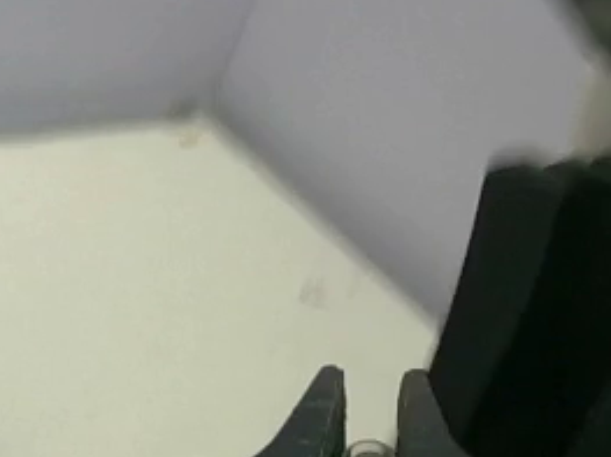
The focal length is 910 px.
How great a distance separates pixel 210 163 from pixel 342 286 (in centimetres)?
18.2

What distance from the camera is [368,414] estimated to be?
0.70 metres

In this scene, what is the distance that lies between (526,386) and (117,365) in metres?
0.50

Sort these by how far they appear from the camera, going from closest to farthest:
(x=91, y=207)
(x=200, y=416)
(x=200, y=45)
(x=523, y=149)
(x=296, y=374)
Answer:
(x=200, y=416)
(x=296, y=374)
(x=91, y=207)
(x=523, y=149)
(x=200, y=45)

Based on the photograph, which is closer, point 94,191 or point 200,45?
point 94,191

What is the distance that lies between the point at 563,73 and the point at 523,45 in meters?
0.05

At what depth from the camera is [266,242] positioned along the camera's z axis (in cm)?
82.3

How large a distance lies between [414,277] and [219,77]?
1.049 feet

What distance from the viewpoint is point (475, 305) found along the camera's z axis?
0.577ft

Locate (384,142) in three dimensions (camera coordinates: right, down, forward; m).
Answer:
(0.081, -0.085, 0.914)

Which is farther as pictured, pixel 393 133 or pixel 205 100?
pixel 205 100

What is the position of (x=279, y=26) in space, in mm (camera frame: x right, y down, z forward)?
(-24, -211, 977)

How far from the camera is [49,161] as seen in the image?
78.6 cm

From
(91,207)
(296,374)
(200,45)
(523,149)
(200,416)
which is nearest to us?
(200,416)

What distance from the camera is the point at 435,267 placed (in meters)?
0.90

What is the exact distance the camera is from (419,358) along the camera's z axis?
30.75 inches

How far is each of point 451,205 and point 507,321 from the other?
716 mm

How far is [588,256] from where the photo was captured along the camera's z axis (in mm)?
167

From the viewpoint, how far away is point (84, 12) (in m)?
0.84

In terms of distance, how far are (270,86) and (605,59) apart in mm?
843

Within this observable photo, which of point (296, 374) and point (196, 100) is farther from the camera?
point (196, 100)

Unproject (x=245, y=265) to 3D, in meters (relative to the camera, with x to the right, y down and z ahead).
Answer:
(-0.050, 0.032, 0.784)

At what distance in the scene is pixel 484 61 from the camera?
830 millimetres
